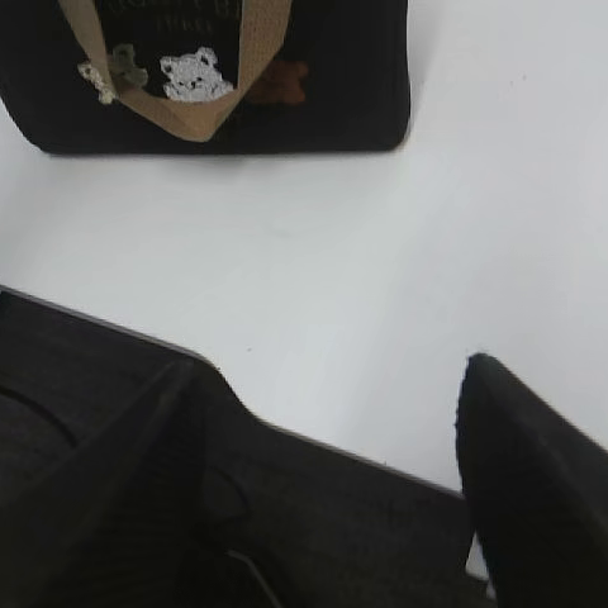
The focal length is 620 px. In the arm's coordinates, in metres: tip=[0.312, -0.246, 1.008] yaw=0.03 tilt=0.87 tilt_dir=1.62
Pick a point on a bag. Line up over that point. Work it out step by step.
Bag: at (336, 103)
Where the gripper would land: (341, 558)
Gap right in the image ~ 0.003 m
Gap up in the image ~ 0.226 m
Image right, in the arm's axes = (cos(yaw), sin(yaw)) = (cos(0.03), sin(0.03)) = (1.000, 0.030)
Image up, in the arm's axes = (-sin(yaw), cos(yaw)) = (-0.030, 1.000)
Move = gap right * image right + gap up * image up = 0.003 * (1.000, 0.030) + 0.226 * (-0.030, 1.000) = (-0.004, 0.226) m
New position = tip + move = (0.312, -0.246) + (-0.004, 0.226) = (0.308, -0.020) m
Distance to move = sqrt((-0.004)**2 + 0.226**2) = 0.226 m
Lined up before the move (within 0.02 m)? 0.226 >= 0.02, so no
